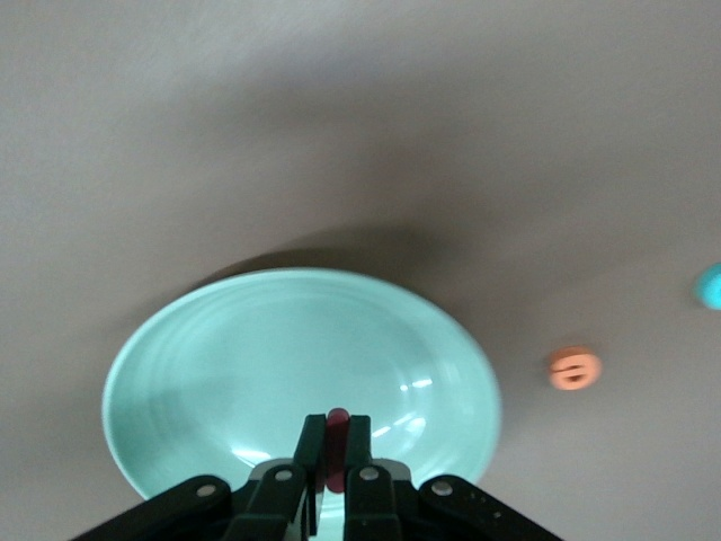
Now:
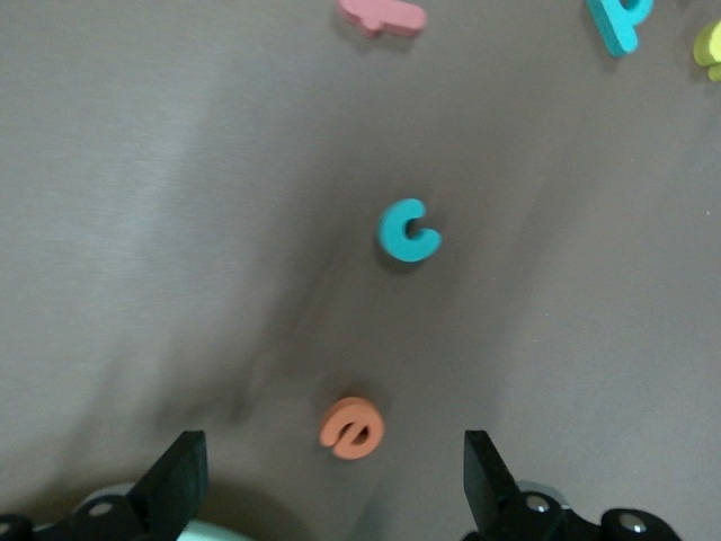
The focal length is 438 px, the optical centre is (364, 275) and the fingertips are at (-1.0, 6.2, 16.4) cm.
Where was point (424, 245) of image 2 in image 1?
out of view
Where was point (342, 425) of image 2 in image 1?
[567, 366]
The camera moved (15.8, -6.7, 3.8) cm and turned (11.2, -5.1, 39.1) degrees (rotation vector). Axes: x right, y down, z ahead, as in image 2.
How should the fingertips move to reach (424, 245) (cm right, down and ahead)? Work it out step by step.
Match in image 1: out of view, so can't triangulate
Depth by eye ≈ 17.7 cm
Right of the camera = (x - centre x) × depth / focal length = (424 - 364) × 17.7 / 438 = 2.4 cm
Down from the camera = (y - centre y) × depth / focal length = (245 - 275) × 17.7 / 438 = -1.2 cm
Offset = (right, down, depth) - fingertips = (2.4, -1.2, 17.7) - (-1.0, 6.2, 16.4) = (3.4, -7.4, 1.3) cm
Is that point where the fingertips would close? no
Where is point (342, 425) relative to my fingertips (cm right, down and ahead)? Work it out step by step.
Match in image 1: (567, 366)
Lens distortion: small
With the camera's turn undone = (567, 366) rotated by (-11.2, 5.1, -39.1) degrees = (663, 282)
Disparity in x = 663 - 342 = 321 px
Pixels from centre = 663 - 364 = 299 px
Depth = (focal length × move right - pixels from centre × move ahead) / disparity = (438 × 15.8 - 299 × 3.8) / 321 = (6920.4 - 1136.2) / 321 = 5784.2 / 321 = 18.0 cm
Right of the camera = (x - centre x) × depth / focal length = (342 - 364) × 18.0 / 438 = -0.9 cm
Down from the camera = (y - centre y) × depth / focal length = (425 - 275) × 18.0 / 438 = 6.2 cm
Offset = (right, down, depth) - fingertips = (-0.9, 6.2, 18.0) - (-1.0, 6.2, 16.4) = (0.1, 0.0, 1.6) cm
Is that point where the fingertips would close? no
